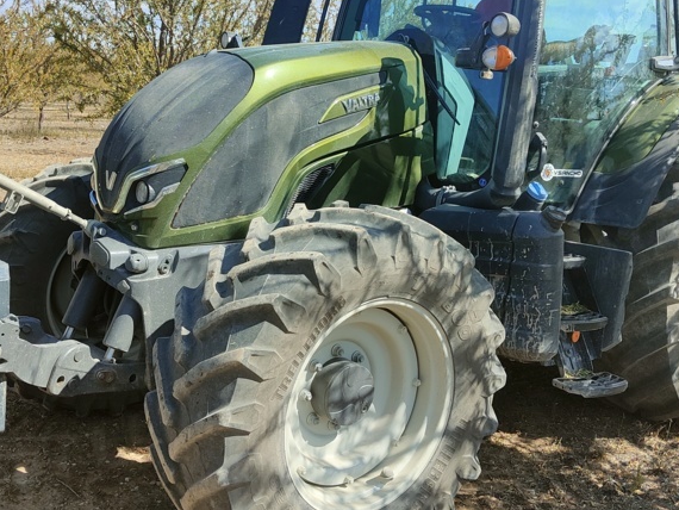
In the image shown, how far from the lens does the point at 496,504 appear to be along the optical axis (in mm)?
3673

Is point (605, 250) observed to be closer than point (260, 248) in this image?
No

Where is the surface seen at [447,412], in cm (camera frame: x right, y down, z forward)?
(40, 58, 323)

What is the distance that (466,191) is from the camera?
393 centimetres

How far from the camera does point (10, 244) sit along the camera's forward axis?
3894 mm

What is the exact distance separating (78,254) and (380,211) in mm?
1201

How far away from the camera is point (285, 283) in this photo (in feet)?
8.81

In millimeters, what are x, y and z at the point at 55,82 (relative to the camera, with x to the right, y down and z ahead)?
(-4485, -2720, 13532)

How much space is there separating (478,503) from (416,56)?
195 cm

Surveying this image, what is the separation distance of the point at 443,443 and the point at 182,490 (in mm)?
994

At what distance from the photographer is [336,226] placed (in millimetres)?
2837

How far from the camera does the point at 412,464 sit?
320 centimetres

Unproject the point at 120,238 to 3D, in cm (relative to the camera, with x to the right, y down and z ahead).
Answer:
(-80, -6, 315)

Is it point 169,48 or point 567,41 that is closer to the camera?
point 567,41

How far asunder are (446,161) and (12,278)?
2029 mm

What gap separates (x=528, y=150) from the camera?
3.80 m

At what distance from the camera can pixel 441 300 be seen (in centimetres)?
308

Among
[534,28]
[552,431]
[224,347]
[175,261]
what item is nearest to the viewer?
[224,347]

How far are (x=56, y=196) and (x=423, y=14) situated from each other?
1.95 metres

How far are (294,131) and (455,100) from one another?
2.92 ft

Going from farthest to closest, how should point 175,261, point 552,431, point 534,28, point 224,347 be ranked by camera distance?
point 552,431, point 534,28, point 175,261, point 224,347

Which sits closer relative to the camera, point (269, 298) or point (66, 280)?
point (269, 298)

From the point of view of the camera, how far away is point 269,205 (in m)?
3.35
